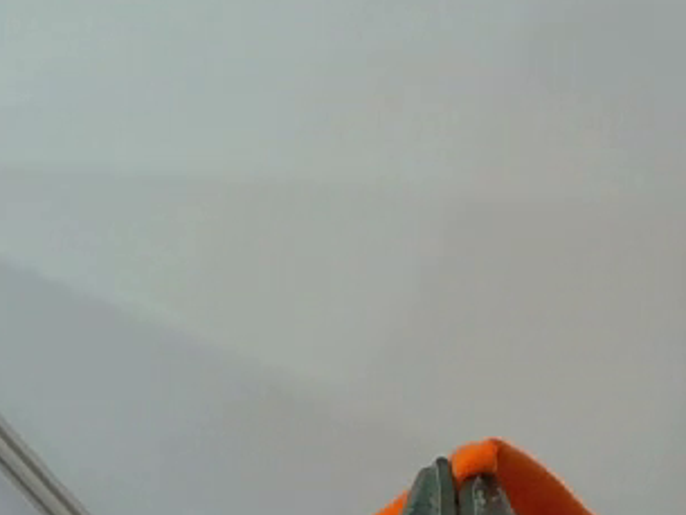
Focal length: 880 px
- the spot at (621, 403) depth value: 785 millimetres
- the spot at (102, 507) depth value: 1086 millimetres
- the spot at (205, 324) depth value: 909 millimetres
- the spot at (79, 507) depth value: 1102 millimetres
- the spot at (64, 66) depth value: 831 millimetres
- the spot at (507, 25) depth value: 687 millimetres
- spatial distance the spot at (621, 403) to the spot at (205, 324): 418 millimetres
